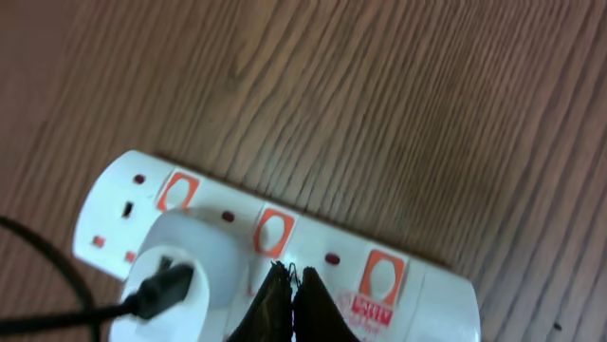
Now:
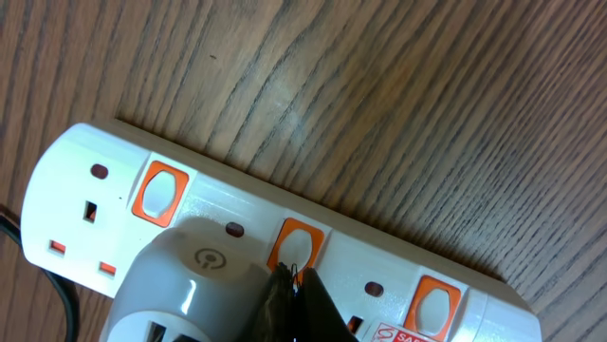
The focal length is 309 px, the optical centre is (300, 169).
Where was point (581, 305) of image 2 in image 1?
[521, 273]
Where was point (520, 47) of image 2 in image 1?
[405, 85]
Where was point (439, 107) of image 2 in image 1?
[362, 130]
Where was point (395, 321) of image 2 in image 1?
[351, 286]
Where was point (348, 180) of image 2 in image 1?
[309, 191]
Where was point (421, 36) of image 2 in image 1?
[341, 88]
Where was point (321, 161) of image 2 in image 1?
[287, 180]
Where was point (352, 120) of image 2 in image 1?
[305, 147]
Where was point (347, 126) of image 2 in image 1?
[302, 152]
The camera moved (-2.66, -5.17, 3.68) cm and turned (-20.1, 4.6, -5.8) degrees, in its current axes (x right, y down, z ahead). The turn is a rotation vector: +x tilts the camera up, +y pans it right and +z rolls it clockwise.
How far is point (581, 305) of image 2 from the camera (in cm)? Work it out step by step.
In image 1: (521, 273)
Lens distortion: small
With the camera's turn undone = (521, 273) rotated by (20.1, -4.6, 5.8) degrees = (469, 177)
Parallax in y = 177 - 305 = -128 px
Pixels from centre = 177 - 169 = 8 px
Depth = (focal length × move down - pixels from centre × move ahead) / parallax = (309 × (-5.17) - 8 × 3.68) / (-128) = (-1597.53 - 29.44) / (-128) = -1626.97 / (-128) = 12.7 cm
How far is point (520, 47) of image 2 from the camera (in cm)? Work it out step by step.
In image 1: (405, 85)
Lens distortion: small
With the camera's turn undone = (405, 85) rotated by (20.1, -4.6, 5.8) degrees = (408, -33)
Parallax in x = 408 - 520 = -112 px
Pixels from centre = 408 - 300 = 108 px
Depth = (focal length × move right - pixels from centre × move ahead) / parallax = (309 × (-2.66) - 108 × 3.68) / (-112) = (-821.94 - 397.44) / (-112) = -1219.38 / (-112) = 10.9 cm
